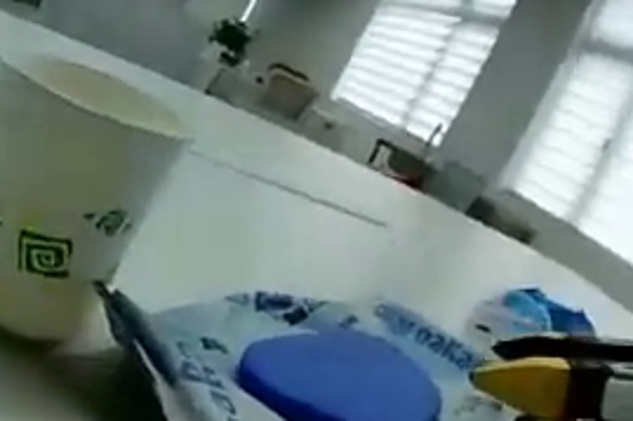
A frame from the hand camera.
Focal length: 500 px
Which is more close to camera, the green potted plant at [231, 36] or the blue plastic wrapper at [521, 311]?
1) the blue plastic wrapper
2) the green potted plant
1
